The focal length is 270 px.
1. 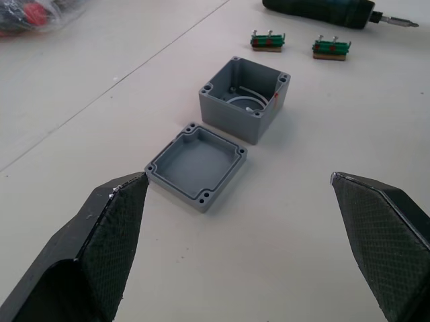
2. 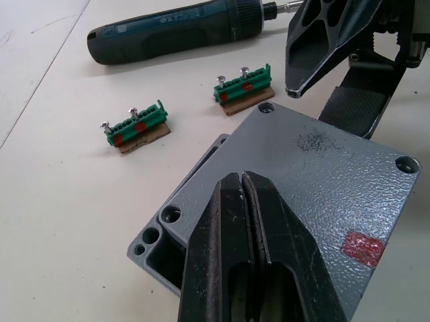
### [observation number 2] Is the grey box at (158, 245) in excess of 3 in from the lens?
Yes

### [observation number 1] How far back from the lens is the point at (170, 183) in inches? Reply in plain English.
The point at (170, 183) sits about 9.6 in away.

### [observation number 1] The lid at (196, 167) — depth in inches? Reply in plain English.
It's 10.5 in away.

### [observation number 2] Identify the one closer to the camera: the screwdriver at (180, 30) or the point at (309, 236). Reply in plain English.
Closer: the point at (309, 236)

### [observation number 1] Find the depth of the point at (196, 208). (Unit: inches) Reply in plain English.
9.5 in, roughly.

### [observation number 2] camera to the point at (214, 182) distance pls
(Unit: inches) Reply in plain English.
4.3 in or so.

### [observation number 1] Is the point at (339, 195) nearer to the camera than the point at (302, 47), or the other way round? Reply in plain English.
The nearer one is the point at (339, 195).

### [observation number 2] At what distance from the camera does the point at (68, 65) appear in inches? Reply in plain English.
About 11.5 in.

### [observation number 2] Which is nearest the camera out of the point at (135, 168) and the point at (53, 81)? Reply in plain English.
The point at (135, 168) is closer.

